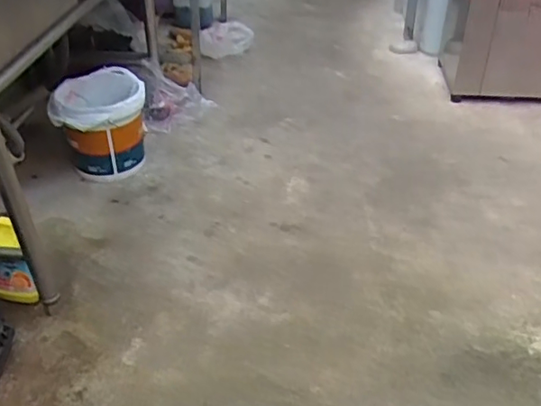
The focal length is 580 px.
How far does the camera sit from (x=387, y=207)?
5.434ft

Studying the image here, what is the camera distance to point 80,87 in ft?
6.099

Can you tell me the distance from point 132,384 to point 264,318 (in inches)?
12.82

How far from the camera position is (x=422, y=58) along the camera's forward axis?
8.568 ft

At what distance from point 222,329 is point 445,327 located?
493mm

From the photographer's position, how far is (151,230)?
1.589 m

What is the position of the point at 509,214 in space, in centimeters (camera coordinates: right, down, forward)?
(67.0, 3.2, 163.6)

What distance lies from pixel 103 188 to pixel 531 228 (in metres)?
1.234

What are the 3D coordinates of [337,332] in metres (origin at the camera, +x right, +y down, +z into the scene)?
(0.147, 0.284, 1.274)

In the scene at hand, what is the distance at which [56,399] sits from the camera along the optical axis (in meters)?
1.145

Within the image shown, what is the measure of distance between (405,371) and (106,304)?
69.7 cm

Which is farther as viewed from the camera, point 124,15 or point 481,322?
point 124,15

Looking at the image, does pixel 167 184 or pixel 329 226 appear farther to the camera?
pixel 167 184

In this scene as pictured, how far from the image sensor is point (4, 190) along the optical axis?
1152mm

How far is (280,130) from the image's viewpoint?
6.650 ft

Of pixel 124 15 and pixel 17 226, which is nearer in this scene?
pixel 17 226

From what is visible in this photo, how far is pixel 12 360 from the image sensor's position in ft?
4.038

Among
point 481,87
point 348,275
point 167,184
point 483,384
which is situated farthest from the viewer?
point 481,87

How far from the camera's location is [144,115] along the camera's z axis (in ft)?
6.623

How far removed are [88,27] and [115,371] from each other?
1550 millimetres

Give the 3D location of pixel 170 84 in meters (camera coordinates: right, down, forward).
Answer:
(-0.374, -0.445, 2.166)

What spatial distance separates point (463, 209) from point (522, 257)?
254 millimetres

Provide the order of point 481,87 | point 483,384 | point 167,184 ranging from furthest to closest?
point 481,87 > point 167,184 > point 483,384
